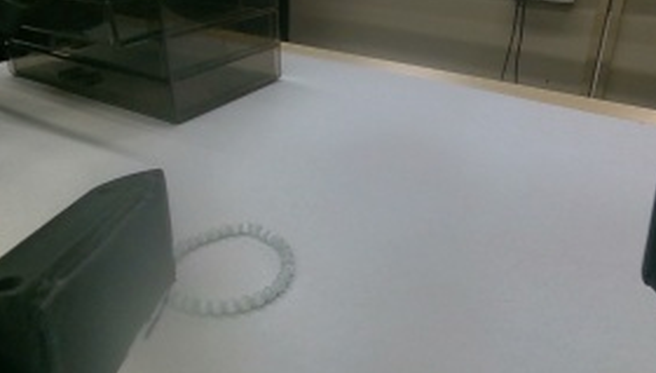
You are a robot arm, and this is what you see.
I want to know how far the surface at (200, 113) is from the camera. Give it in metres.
0.415 m
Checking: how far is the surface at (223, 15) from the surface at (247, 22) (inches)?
1.1 in
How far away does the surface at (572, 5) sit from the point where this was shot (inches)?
51.6 in
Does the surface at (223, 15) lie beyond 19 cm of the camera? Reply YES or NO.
YES
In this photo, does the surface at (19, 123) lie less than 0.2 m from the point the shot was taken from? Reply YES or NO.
NO
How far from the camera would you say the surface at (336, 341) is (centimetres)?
20.7 cm
